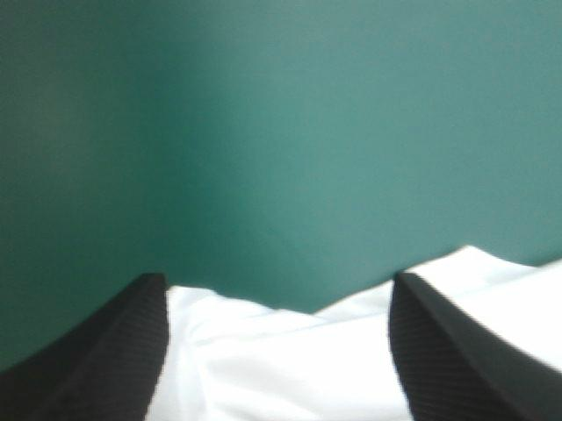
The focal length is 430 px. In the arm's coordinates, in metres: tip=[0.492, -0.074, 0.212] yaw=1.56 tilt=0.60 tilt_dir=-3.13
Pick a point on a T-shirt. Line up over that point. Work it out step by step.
T-shirt: at (281, 360)
Where the gripper would land: (284, 297)
Offset right in the image ≈ -0.003 m
Offset up in the image ≈ -0.034 m
Image right, in the arm's axes = (cos(yaw), sin(yaw)) = (cos(1.56), sin(1.56)) = (0.011, 1.000)
Image up, in the arm's axes = (-sin(yaw), cos(yaw)) = (-1.000, 0.011)
Move = offset right * image right + offset up * image up = -0.003 * (0.011, 1.000) + (-0.034) * (-1.000, 0.011) = (0.034, -0.003) m
New position = tip + move = (0.492, -0.074) + (0.034, -0.003) = (0.526, -0.077) m
Length of the move = sqrt(0.034^2 + (-0.003)^2) = 0.034 m
Already lined up (within 0.02 m)? 0.034 >= 0.02, so no
